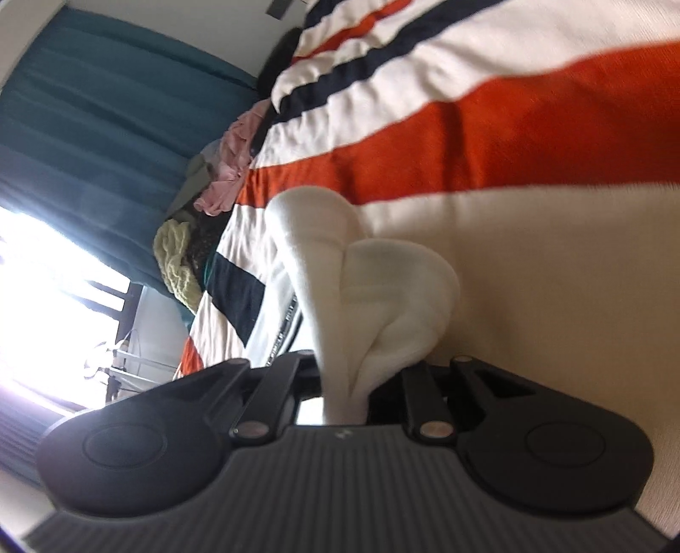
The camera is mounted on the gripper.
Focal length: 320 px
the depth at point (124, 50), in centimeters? 127.2 cm
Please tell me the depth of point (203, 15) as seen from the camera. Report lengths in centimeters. 120.6 cm
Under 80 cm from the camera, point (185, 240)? no
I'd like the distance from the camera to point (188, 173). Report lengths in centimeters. 146.1 cm
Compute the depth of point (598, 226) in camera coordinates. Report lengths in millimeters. 94 mm
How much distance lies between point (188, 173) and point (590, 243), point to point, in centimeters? 171.1 cm
